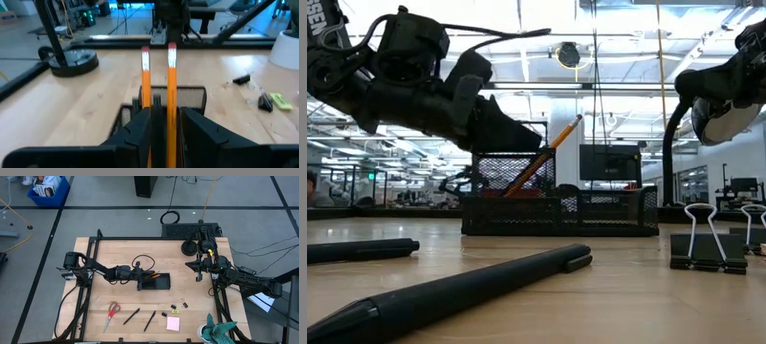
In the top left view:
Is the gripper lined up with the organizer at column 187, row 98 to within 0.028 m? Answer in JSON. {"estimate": false}
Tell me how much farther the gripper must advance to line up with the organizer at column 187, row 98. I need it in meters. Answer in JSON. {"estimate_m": 0.124}
